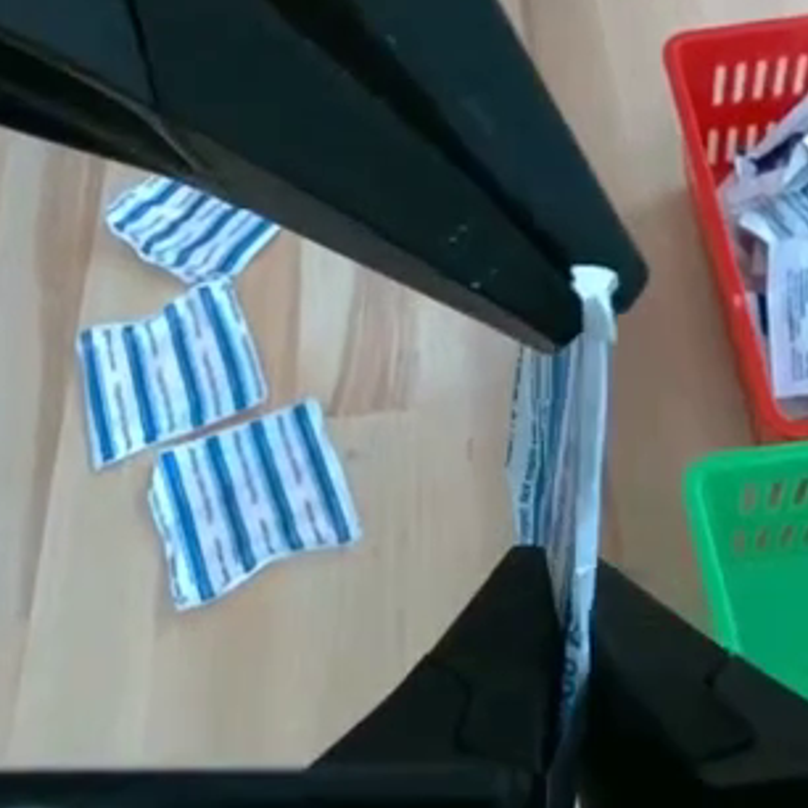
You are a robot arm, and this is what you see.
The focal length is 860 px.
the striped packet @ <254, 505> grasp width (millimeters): 63
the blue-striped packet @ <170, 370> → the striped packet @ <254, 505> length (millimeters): 67
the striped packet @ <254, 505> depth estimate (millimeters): 284
